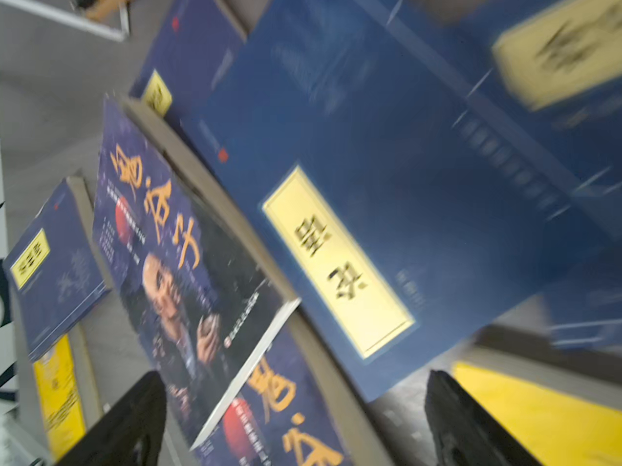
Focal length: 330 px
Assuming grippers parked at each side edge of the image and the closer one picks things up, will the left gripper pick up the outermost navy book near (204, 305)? yes
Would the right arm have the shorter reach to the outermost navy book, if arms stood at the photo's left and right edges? no
